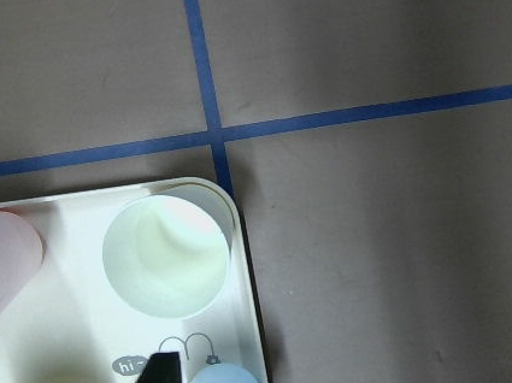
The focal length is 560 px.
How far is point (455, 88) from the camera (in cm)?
39.3
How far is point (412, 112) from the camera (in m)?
0.396
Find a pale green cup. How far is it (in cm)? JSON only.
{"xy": [164, 254], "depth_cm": 40.3}
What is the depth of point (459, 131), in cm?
39.8
